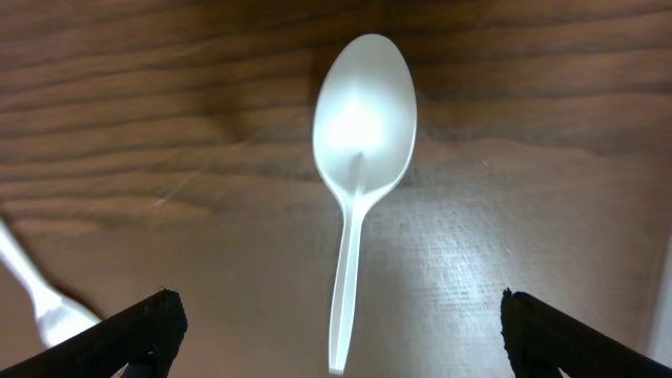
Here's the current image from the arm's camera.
For the jaws to reach the spoon seen at (368, 110), they need to travel 1.2 cm right, 4.3 cm up and 5.3 cm forward.
Counting only the direction the gripper points, the white handle seen at (349, 256) is ahead of the jaw tips by 5.7 cm.
The sideways correction needed to align the end effector with the white handle seen at (349, 256) is 0.6 cm right.
